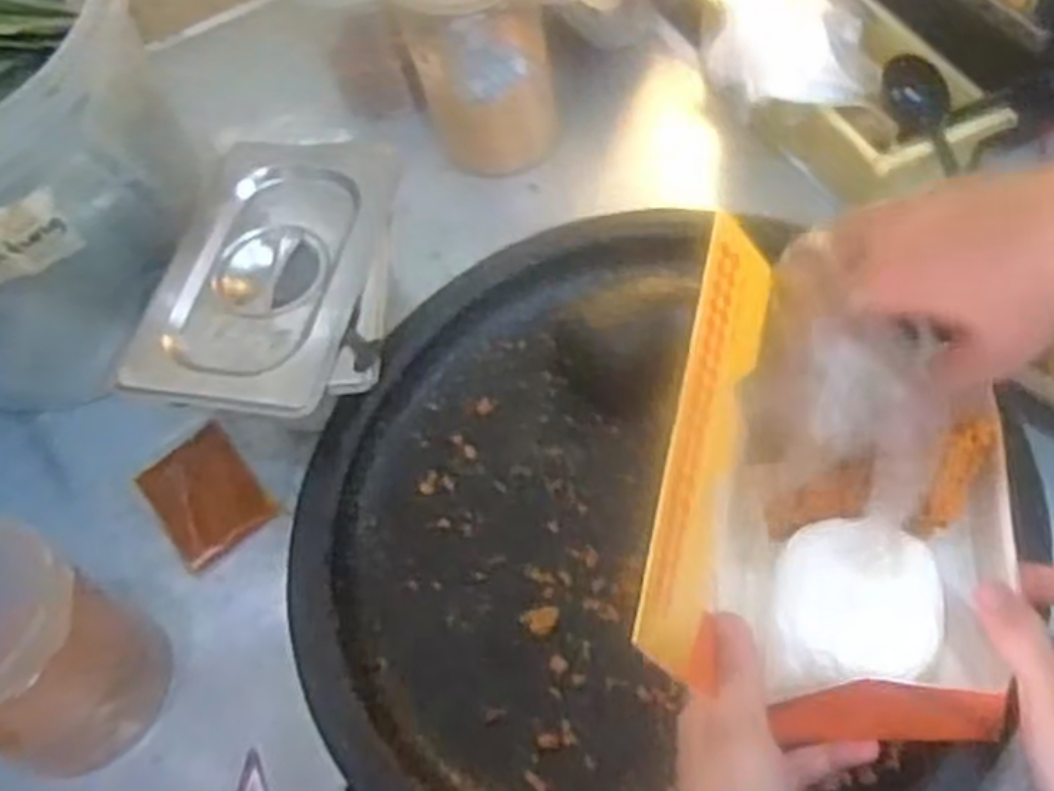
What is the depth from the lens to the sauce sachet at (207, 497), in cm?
64.1
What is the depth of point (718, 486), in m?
0.384
